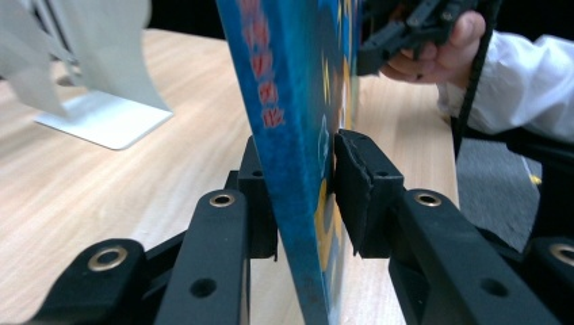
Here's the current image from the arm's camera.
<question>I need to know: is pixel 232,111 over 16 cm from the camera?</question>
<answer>yes</answer>
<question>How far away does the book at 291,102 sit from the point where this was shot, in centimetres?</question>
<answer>approx. 5.8 cm</answer>
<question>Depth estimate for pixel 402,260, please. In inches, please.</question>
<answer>approx. 3.0 in</answer>
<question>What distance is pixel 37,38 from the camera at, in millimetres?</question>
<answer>approx. 265 mm</answer>
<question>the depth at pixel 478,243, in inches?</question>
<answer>approx. 2.4 in</answer>
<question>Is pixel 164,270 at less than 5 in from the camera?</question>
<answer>yes</answer>
